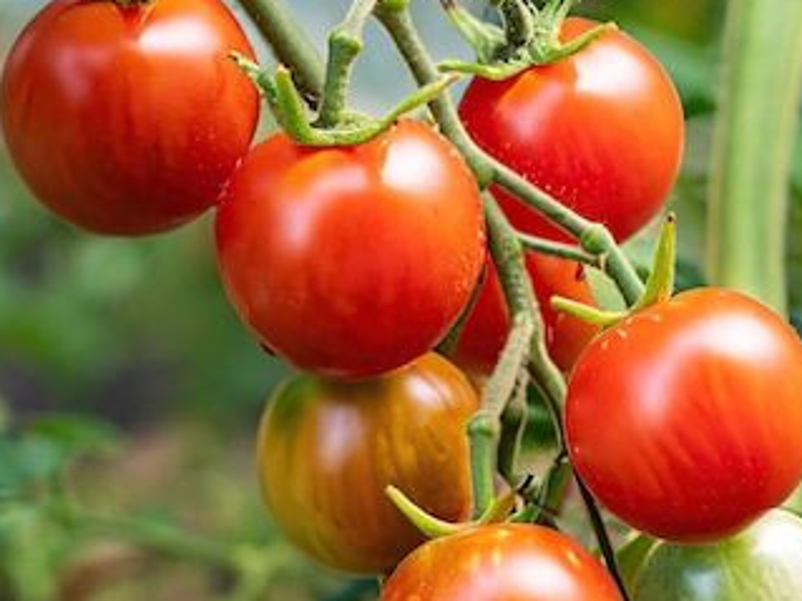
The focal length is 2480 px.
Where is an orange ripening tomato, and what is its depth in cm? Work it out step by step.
Position in the image: (365, 458)
Edges: (272, 516), (476, 396)
Apparent span = √((476 − 272)² + (516 − 396)²) = 237 px
Physical span ≈ 3.5 cm
Depth = focal length × physical span / apparent span = 2480 × 3.5 / 237 = 36.6 cm
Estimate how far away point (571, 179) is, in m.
0.358
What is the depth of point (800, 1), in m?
0.508
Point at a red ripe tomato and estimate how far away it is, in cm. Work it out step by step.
Position in the image: (350, 247)
Edges: (222, 277), (481, 220)
Apparent span = √((481 − 222)² + (277 − 220)²) = 265 px
Physical span ≈ 3.5 cm
Depth = focal length × physical span / apparent span = 2480 × 3.5 / 265 = 32.8 cm
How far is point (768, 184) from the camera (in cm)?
48.2
